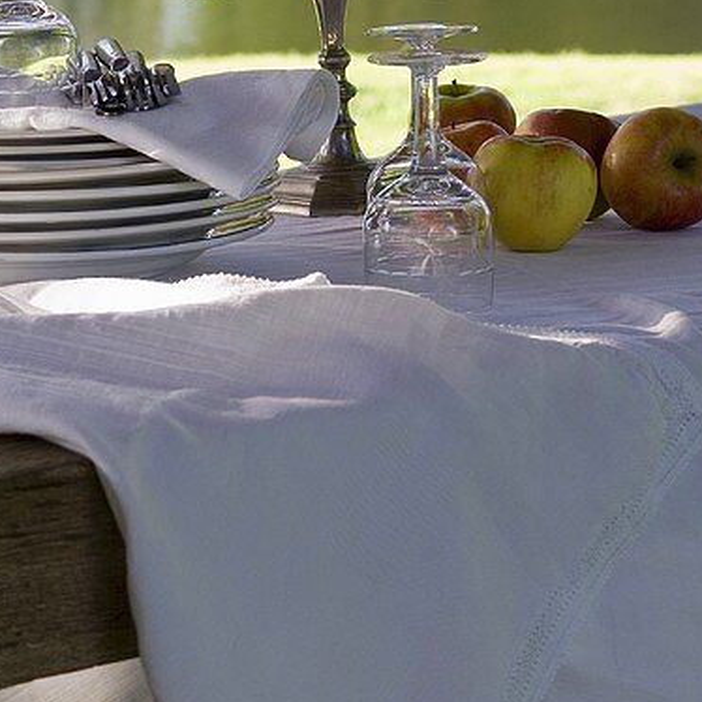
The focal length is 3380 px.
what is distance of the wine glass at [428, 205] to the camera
1.87 metres.
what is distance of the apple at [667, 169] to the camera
2.07 metres.
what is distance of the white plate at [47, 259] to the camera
1.91 metres.
